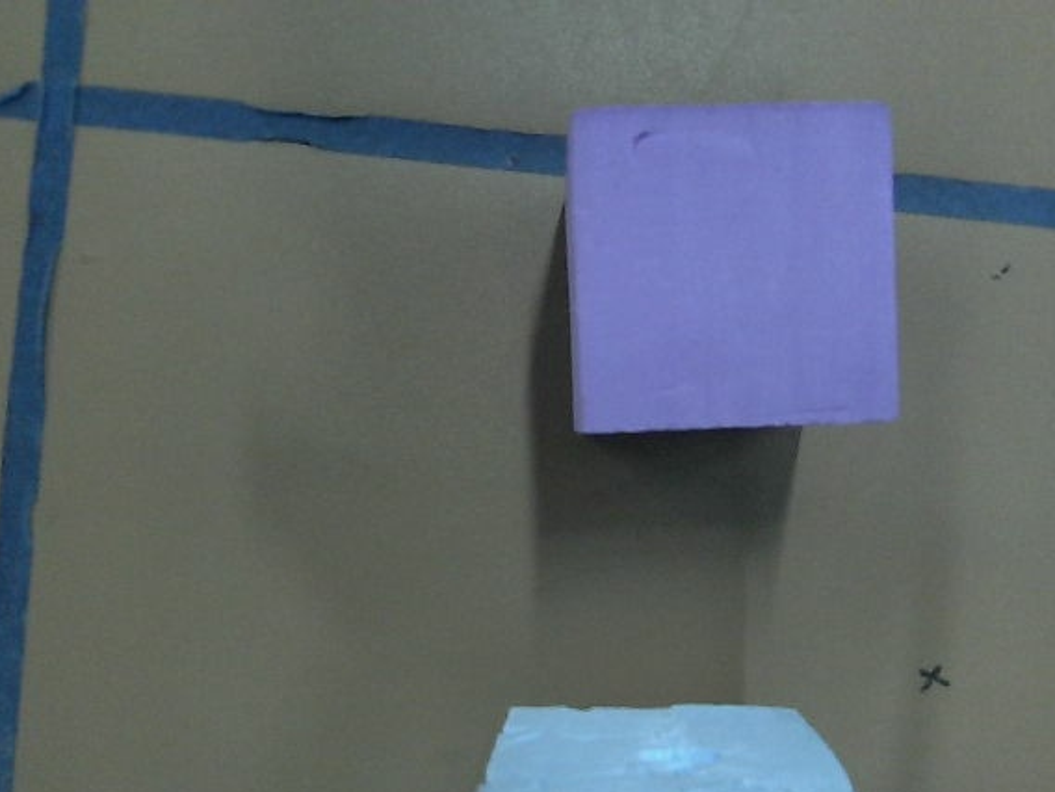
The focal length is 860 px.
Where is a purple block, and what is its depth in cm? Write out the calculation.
Position in the image: (730, 227)
Edges: (570, 270), (895, 262)
Size in the image = √((895 − 570)² + (270 − 262)²) = 325 px
Actual size ≈ 6.1 cm
Distance = focal length × actual size ÷ size in the image = 860 × 6.1 ÷ 325 = 16.1 cm
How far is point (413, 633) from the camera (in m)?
0.218
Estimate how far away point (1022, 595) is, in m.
0.225
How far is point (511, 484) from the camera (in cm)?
21.8
